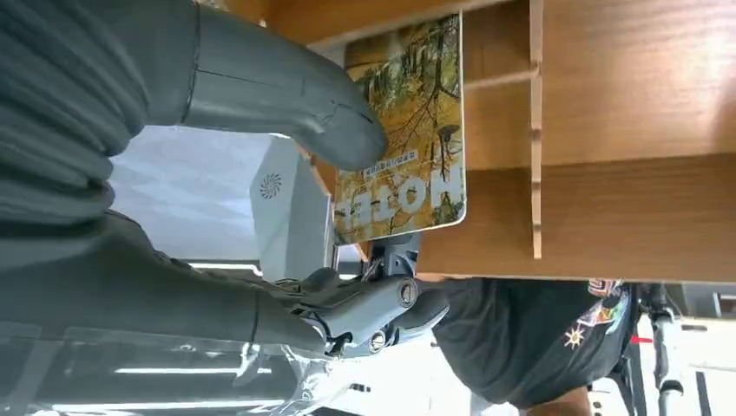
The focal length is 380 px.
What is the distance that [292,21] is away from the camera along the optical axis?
0.448 ft

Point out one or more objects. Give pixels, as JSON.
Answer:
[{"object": "yellow card", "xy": [404, 129]}]

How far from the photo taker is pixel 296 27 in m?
0.135

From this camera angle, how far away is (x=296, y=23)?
0.445 feet
